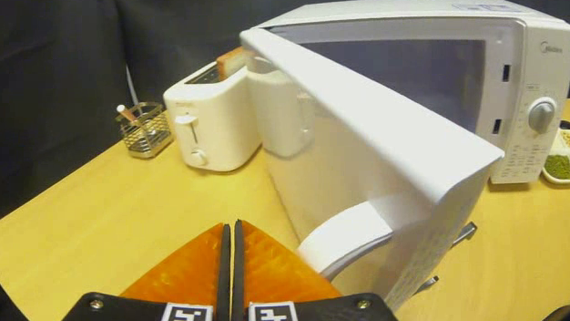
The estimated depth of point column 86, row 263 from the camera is 33.1 cm.
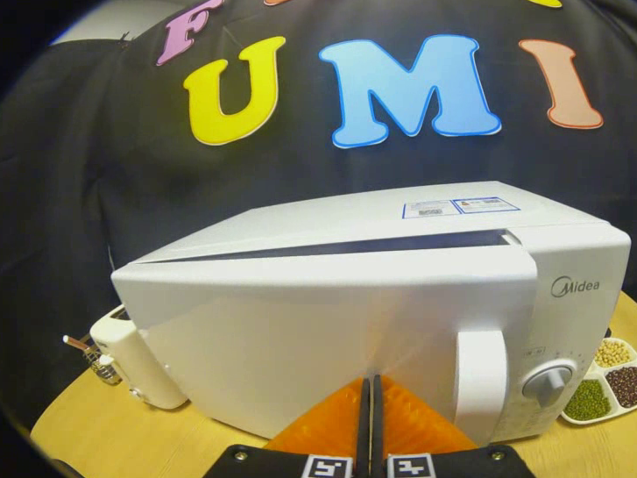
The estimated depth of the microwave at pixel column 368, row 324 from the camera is 12.0 cm.
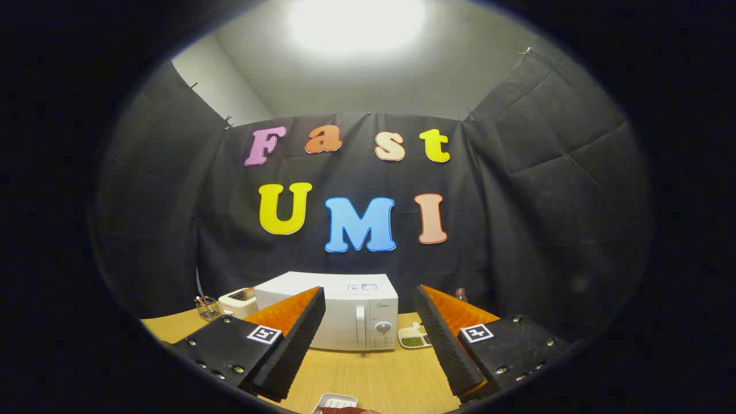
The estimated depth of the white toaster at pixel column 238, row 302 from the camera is 41.7 cm.
